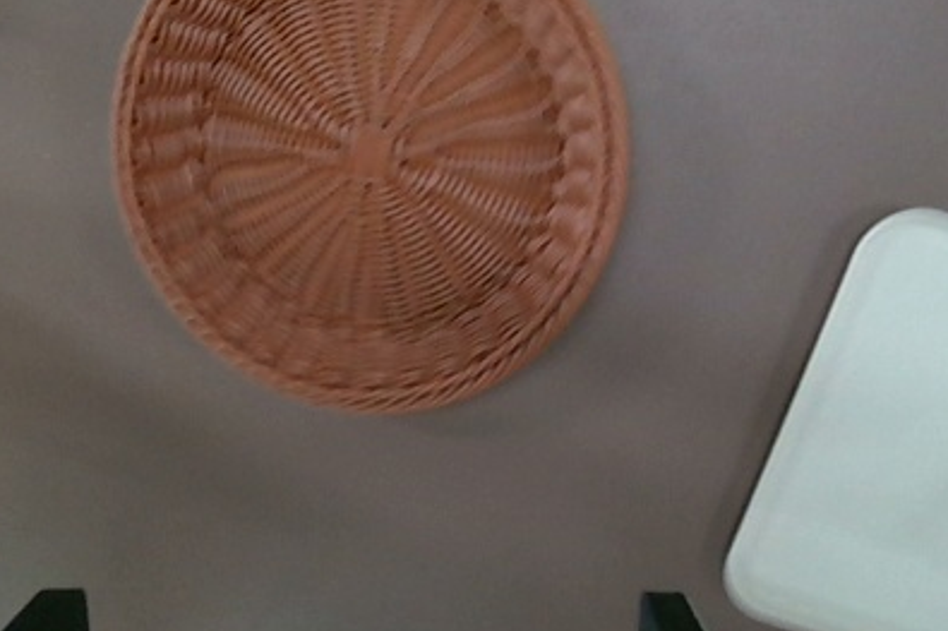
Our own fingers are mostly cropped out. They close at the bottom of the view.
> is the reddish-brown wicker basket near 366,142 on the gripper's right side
no
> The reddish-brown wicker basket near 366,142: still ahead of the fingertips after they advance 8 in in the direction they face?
yes
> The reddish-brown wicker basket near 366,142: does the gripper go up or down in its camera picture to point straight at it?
up
